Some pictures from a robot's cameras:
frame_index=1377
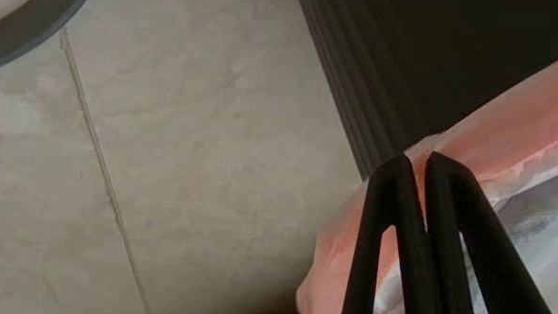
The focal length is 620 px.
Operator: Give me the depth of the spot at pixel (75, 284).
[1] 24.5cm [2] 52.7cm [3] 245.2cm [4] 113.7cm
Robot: [2] 52.7cm
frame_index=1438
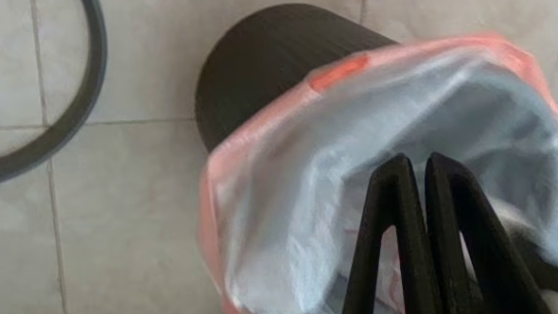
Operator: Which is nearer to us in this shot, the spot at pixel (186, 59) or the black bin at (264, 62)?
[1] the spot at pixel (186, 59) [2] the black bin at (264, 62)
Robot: [2] the black bin at (264, 62)
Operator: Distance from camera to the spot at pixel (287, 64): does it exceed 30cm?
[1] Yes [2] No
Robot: [1] Yes
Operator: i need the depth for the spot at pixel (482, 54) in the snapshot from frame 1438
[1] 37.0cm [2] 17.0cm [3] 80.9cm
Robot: [1] 37.0cm
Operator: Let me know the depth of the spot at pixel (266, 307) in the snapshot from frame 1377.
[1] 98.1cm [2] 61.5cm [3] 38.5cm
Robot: [2] 61.5cm
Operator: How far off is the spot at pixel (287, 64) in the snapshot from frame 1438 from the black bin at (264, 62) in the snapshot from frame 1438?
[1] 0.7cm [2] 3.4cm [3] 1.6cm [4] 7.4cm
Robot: [2] 3.4cm
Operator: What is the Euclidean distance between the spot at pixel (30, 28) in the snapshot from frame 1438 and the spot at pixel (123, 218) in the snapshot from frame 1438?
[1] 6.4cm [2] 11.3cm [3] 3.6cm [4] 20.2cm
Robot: [4] 20.2cm
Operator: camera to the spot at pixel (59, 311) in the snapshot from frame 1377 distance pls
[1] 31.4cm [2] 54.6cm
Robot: [2] 54.6cm
